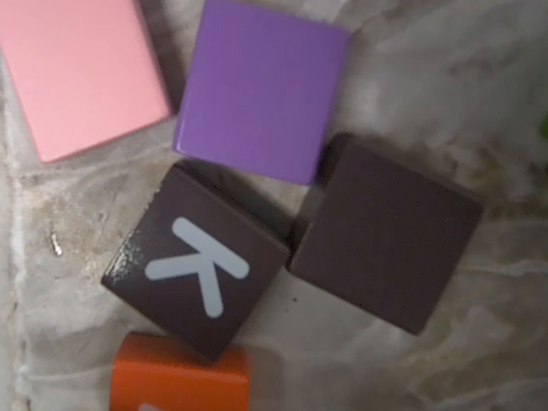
[request] Which would the camera see as farther away: the spot at pixel (546, 396) or the spot at pixel (414, 325)?
[reply] spot at pixel (546, 396)
[request] Where along the depth axis is the spot at pixel (444, 88), counting from the camera, in cm? Leave out the unit.
[reply] 11.2
[request] Not the pixel distance, the real one: how far is the spot at pixel (421, 43) from the spot at pixel (304, 399), in cm? Leave out the unit.
[reply] 8.1
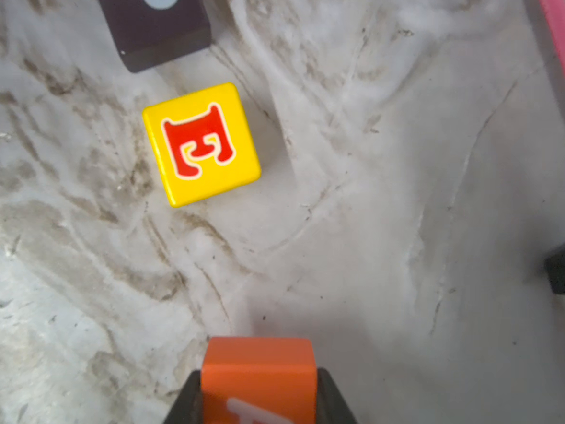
[request] Where along the depth axis is the spot at pixel (39, 222), counting from the camera, in cm? Leave out the unit.
[reply] 10.1
[request] Not the pixel distance, the real one: how far is the spot at pixel (242, 214) from the spot at pixel (265, 288), in cm? Leave out the unit.
[reply] 2.7
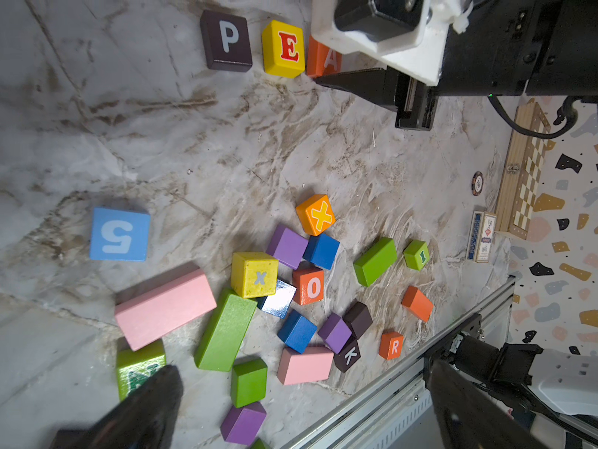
[request] Where along the depth axis is the spot at pixel (89, 86), counting from the camera, in cm? Leave out the unit.
[reply] 16.0
[request] Not the pixel distance, the real one: how far is the spot at pixel (409, 248) from the spot at pixel (594, 249), in cm? Leave out the unit.
[reply] 51.1
